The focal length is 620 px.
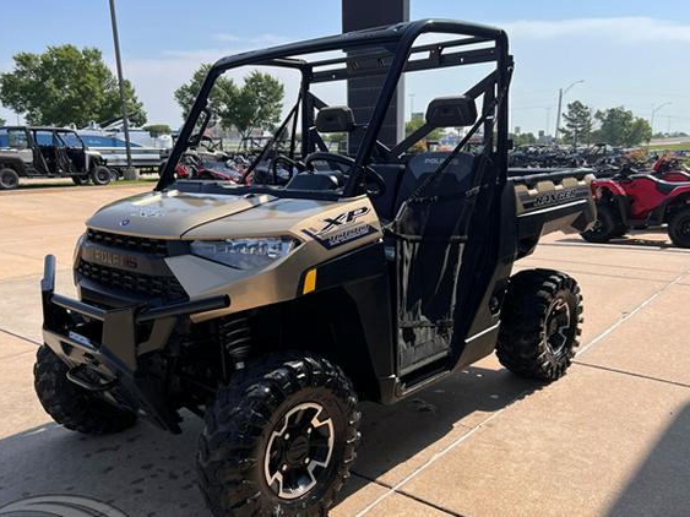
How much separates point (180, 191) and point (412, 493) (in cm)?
192

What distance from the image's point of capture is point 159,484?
296 centimetres

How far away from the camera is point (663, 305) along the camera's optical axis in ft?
20.1

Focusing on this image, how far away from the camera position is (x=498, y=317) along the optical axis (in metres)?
3.79

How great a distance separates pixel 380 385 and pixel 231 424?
0.83 meters

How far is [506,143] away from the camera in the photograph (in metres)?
3.55

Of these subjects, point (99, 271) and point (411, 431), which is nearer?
point (99, 271)

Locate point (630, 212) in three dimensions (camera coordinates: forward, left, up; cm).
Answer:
(1079, -495, 80)

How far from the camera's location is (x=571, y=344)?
4391mm

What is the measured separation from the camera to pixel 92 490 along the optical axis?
9.59ft

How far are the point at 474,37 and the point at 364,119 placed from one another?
1617 millimetres

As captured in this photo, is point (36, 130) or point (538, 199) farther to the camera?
point (36, 130)

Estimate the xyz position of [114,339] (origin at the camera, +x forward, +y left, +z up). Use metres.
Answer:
(2.40, 0.89, -0.32)

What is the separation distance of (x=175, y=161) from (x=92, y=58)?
53125mm

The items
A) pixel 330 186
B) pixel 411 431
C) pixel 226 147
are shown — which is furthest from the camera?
pixel 226 147

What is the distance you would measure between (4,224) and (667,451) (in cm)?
1259

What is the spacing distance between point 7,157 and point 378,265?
20.0 metres

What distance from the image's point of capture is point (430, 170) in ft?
12.6

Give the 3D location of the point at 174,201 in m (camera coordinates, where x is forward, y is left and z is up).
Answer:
(2.95, 0.81, 0.27)

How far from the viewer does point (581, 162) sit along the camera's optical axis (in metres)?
24.0

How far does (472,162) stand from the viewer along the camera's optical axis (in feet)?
11.7

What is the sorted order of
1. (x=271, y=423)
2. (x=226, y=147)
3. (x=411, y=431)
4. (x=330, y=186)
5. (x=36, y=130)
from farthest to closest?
(x=36, y=130), (x=226, y=147), (x=411, y=431), (x=330, y=186), (x=271, y=423)

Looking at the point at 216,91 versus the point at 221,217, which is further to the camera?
the point at 216,91
